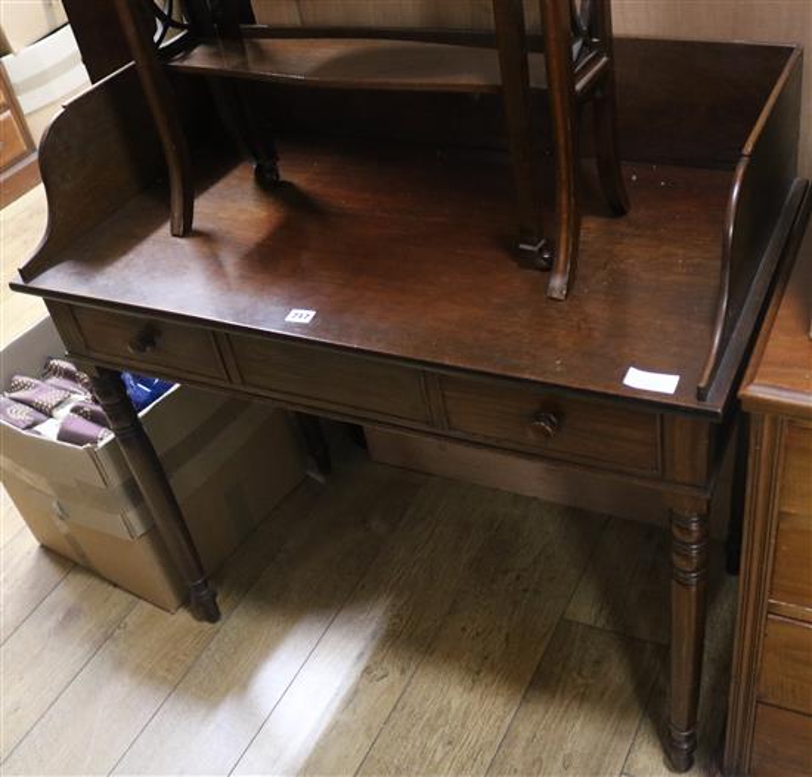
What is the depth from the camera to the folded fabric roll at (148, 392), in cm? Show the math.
Edge pixels: (124, 383), (175, 383)
True size parallel to the image plane ≈ 9.0 cm
Apparent size = 175 - 124 = 51 px
Focal length ≈ 1050 px
Distance from the camera = focal length · true size / apparent size = 1050 · 9.0 / 51 = 185.3 cm
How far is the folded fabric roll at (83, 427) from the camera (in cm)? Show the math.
Edge pixels: (61, 420), (105, 438)
True size parallel to the image plane ≈ 8.0 cm
Apparent size = √((105 - 61)² + (438 - 420)²) = 48 px
Distance from the camera = focal length · true size / apparent size = 1050 · 8.0 / 48 = 175.0 cm
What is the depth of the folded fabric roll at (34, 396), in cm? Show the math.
Edge pixels: (12, 380), (64, 403)
True size parallel to the image plane ≈ 10.5 cm
Apparent size = √((64 - 12)² + (403 - 380)²) = 57 px
Distance from the camera = focal length · true size / apparent size = 1050 · 10.5 / 57 = 193.4 cm
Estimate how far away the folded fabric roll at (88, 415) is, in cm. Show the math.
Edge pixels: (71, 407), (109, 428)
True size parallel to the image plane ≈ 7.6 cm
Apparent size = √((109 - 71)² + (428 - 407)²) = 43 px
Distance from the camera = focal length · true size / apparent size = 1050 · 7.6 / 43 = 185.6 cm
